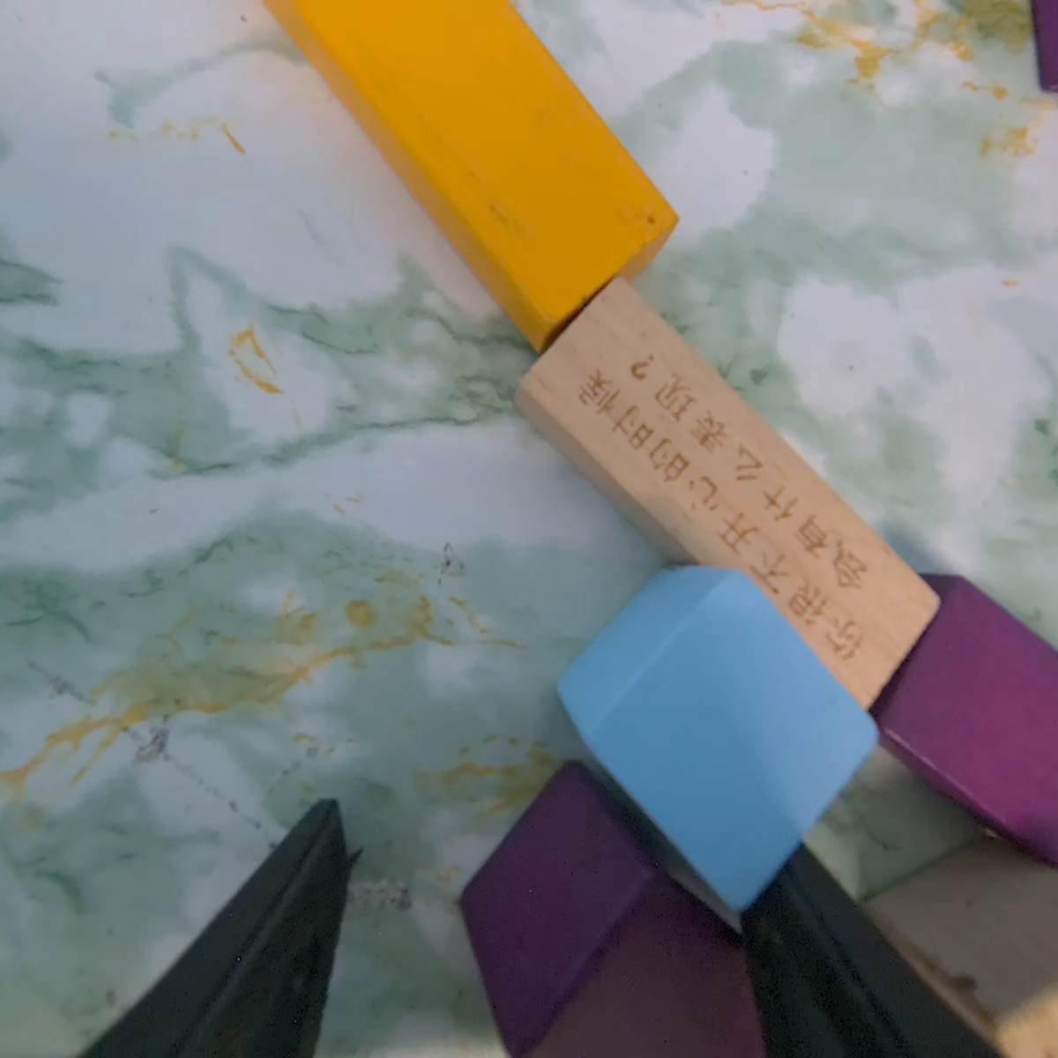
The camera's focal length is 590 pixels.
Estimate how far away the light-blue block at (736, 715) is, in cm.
8.1
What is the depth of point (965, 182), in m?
0.12
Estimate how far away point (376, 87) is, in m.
0.10
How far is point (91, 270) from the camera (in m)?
0.10
